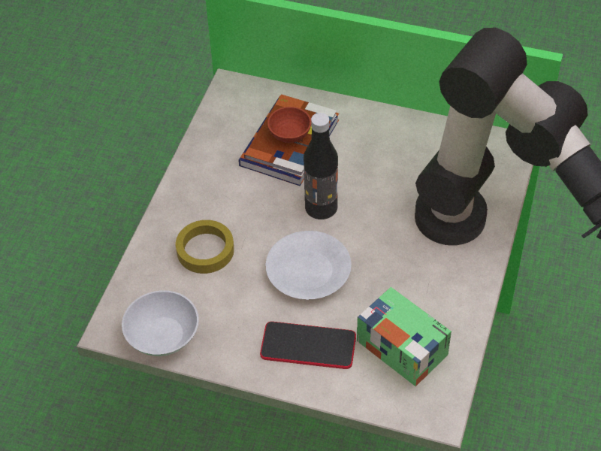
A straight line from the box at x=403, y=336 to the bottle at x=321, y=171 would be 0.33 m long.
Taking depth into account, the spot at x=460, y=155 and the plate at x=308, y=264 are 0.34 m apart.
The direct distance between the spot at x=451, y=186 and the spot at x=223, y=236 works out to 0.42 m.
In camera coordinates, the plate at x=308, y=264 has a depth of 2.10 m.
Measured in 3D, the distance from the spot at x=142, y=333 to the spot at x=496, y=329 is 1.01 m.
The depth of the box at x=403, y=336 is 1.92 m.
